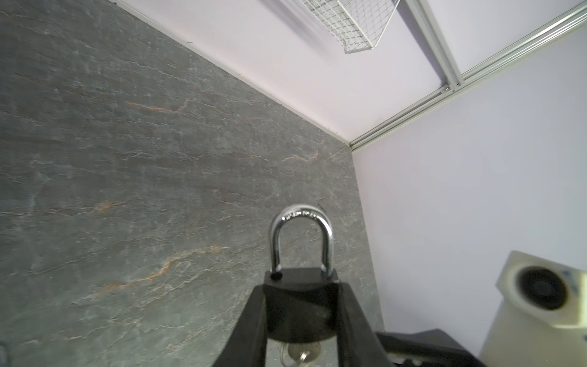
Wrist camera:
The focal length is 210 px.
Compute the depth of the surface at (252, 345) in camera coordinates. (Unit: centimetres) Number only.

6.3

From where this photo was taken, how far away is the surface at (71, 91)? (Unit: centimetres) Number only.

30.1

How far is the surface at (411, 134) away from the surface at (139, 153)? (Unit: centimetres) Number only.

78.1

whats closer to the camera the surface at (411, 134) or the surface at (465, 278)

surface at (465, 278)

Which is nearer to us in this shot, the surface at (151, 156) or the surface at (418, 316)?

surface at (151, 156)

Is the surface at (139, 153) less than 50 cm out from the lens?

yes

